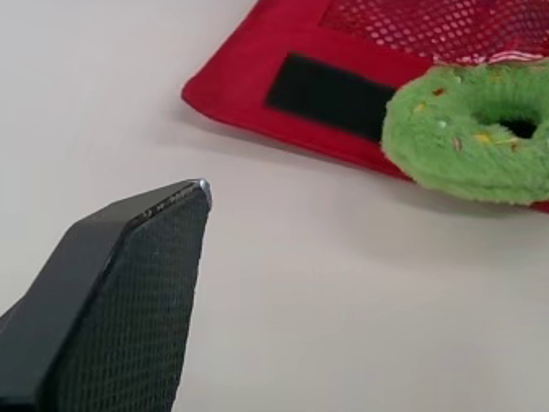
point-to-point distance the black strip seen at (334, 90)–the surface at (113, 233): 158mm
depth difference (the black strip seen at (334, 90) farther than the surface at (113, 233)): 147mm
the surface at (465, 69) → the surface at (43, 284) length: 163mm
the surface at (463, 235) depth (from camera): 190mm
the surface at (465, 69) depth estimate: 200mm
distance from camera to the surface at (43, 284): 71mm
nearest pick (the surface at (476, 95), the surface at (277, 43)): the surface at (476, 95)
